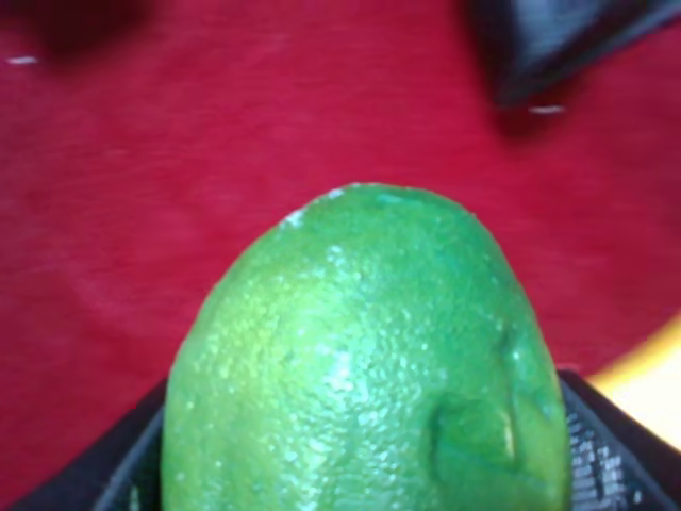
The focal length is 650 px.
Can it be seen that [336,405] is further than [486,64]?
No

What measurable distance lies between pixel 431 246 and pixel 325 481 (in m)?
0.034

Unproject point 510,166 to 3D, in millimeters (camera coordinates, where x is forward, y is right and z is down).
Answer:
(220, 57, -31)

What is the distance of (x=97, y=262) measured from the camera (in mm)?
227

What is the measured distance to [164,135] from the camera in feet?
0.736

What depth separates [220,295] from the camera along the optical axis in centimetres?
9.4

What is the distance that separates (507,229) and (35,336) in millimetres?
168

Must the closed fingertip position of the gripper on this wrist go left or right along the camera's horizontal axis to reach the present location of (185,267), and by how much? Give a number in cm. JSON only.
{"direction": "left", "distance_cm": 5.7}

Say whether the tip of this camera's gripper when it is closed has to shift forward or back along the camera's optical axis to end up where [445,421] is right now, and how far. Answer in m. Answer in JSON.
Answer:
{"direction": "back", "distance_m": 0.039}

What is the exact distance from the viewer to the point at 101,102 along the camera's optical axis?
0.225 metres

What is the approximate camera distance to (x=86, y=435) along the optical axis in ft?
0.754

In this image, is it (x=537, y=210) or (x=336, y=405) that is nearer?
(x=336, y=405)

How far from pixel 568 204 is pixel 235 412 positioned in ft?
0.555

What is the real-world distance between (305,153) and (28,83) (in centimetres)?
9.9

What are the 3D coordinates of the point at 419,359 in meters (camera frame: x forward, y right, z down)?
(0.081, 0.010, 0.013)

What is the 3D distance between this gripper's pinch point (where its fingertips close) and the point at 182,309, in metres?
0.122

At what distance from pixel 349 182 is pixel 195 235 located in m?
0.057

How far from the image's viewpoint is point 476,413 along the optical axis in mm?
83

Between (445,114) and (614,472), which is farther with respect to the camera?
(445,114)

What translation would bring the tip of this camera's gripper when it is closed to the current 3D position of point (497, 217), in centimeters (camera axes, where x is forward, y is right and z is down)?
(10.1, 5.0, -4.3)

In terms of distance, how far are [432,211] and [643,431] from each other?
4.6cm

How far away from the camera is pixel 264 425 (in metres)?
0.080

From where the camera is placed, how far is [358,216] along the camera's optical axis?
0.091m

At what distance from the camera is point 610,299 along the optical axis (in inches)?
8.72

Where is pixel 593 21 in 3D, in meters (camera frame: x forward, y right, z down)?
(0.183, 0.070, -0.066)
